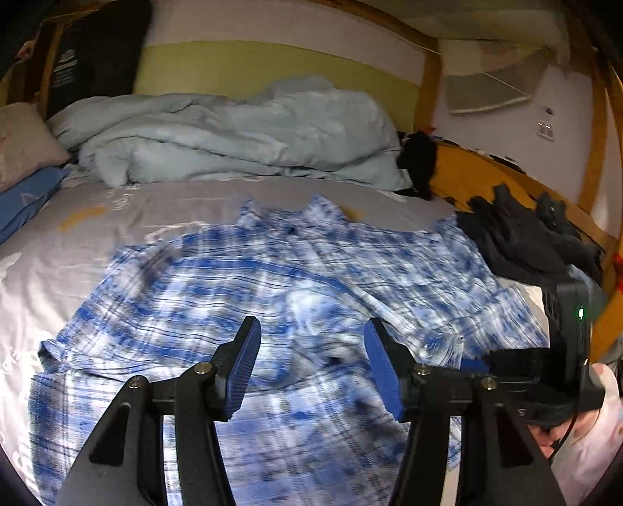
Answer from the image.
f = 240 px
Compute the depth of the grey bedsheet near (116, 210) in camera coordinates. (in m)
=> Approximately 0.401 m
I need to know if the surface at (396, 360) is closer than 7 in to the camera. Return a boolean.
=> True
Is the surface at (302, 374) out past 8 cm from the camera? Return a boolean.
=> True
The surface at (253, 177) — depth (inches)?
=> Approximately 26.2 in
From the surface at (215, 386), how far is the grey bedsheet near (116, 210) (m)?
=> Approximately 0.546 m
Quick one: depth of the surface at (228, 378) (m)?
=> Approximately 0.072 m
